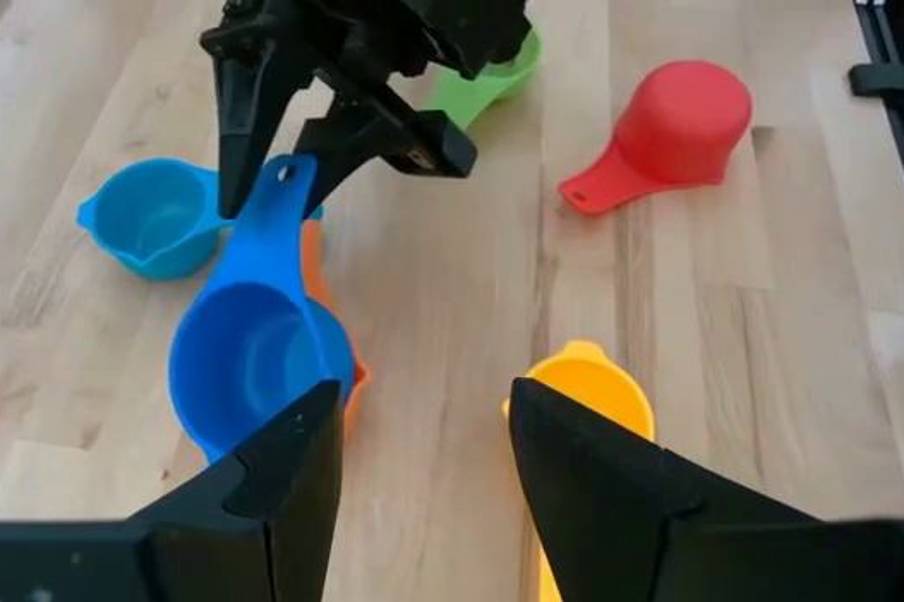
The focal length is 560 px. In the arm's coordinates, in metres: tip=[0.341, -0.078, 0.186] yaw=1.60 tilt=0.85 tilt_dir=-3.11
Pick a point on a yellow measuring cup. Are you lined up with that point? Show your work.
Yellow measuring cup: pixel (580, 371)
Spot straight below the gripper: (403, 536)
Offset right in the picture: about 0.092 m
Offset up in the picture: about 0.073 m
Picture right, in the arm's axes = (cos(yaw), sin(yaw)) = (cos(1.60), sin(1.60)) = (-0.029, 1.000)
Picture up, in the arm's axes = (-sin(yaw), cos(yaw)) = (-1.000, -0.029)
Move = offset right * picture right + offset up * picture up = 0.092 * (-0.029, 1.000) + 0.073 * (-1.000, -0.029) = (-0.076, 0.090) m
Target = tip + move = (0.341, -0.078) + (-0.076, 0.090) = (0.265, 0.012) m
Distance to move = sqrt((-0.076)^2 + 0.090^2) = 0.118 m
Lined up (within 0.02 m)? 0.118 >= 0.02, so no
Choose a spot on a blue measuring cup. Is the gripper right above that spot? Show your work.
Blue measuring cup: pixel (150, 216)
Spot straight below the gripper: (403, 536)
Offset right in the picture: about -0.159 m
Offset up in the picture: about 0.193 m
Picture right, in the arm's axes = (cos(yaw), sin(yaw)) = (cos(1.60), sin(1.60)) = (-0.029, 1.000)
Picture up, in the arm's axes = (-sin(yaw), cos(yaw)) = (-1.000, -0.029)
Move = offset right * picture right + offset up * picture up = -0.159 * (-0.029, 1.000) + 0.193 * (-1.000, -0.029) = (-0.188, -0.165) m
Target = tip + move = (0.341, -0.078) + (-0.188, -0.165) = (0.153, -0.243) m
Distance to move = sqrt((-0.188)^2 + (-0.165)^2) = 0.250 m
Lined up (within 0.02 m)? 0.250 >= 0.02, so no
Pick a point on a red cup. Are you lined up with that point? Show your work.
Red cup: pixel (683, 126)
Spot straight below the gripper: (403, 536)
Offset right in the picture: about 0.177 m
Offset up in the picture: about 0.225 m
Picture right, in the arm's axes = (cos(yaw), sin(yaw)) = (cos(1.60), sin(1.60)) = (-0.029, 1.000)
Picture up, in the arm's axes = (-sin(yaw), cos(yaw)) = (-1.000, -0.029)
Move = offset right * picture right + offset up * picture up = 0.177 * (-0.029, 1.000) + 0.225 * (-1.000, -0.029) = (-0.230, 0.170) m
Target = tip + move = (0.341, -0.078) + (-0.230, 0.170) = (0.111, 0.092) m
Distance to move = sqrt((-0.230)^2 + 0.170^2) = 0.286 m
Lined up (within 0.02 m)? 0.286 >= 0.02, so no
